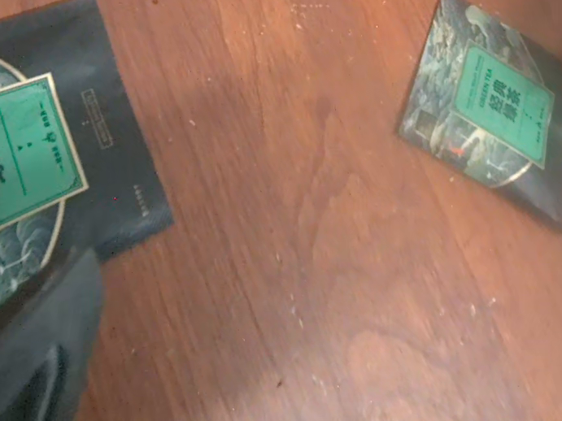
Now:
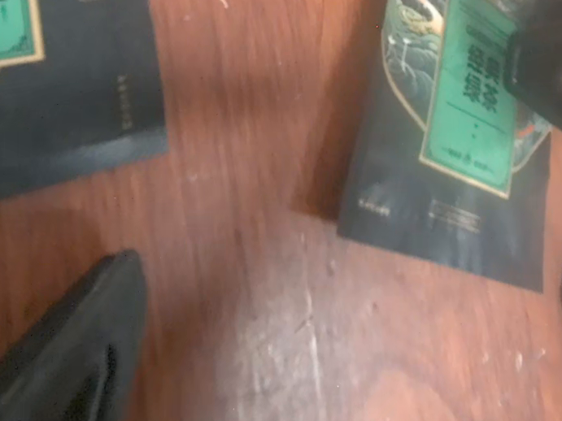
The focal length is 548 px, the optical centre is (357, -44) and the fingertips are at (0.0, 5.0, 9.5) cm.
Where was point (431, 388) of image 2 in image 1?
[400, 339]
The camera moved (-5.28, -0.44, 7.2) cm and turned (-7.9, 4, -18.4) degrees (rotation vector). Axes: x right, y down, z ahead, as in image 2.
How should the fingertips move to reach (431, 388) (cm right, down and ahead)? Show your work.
Match in image 1: (400, 339)
Lens distortion: small
With the camera's turn undone = (400, 339) rotated by (7.9, -4, 18.4) degrees = (258, 227)
Disparity in x = 258 - 431 = -173 px
Pixels from centre = 258 - 357 = -99 px
Depth = (focal length * move right - pixels from centre * move ahead) / disparity = (548 * (-5.28) - (-99) * 7.2) / (-173) = (-2893.44 - (-712.8)) / (-173) = -2180.64 / (-173) = 12.6 cm
Right of the camera ~ 1.7 cm
Down from the camera ~ 9.3 cm
From the fingertips = (right, down, depth) - fingertips = (1.7, 9.3, 12.6) - (0.0, 5.0, 9.5) = (1.7, 4.3, 3.1) cm
If I closed now, would that point be between the fingertips? no
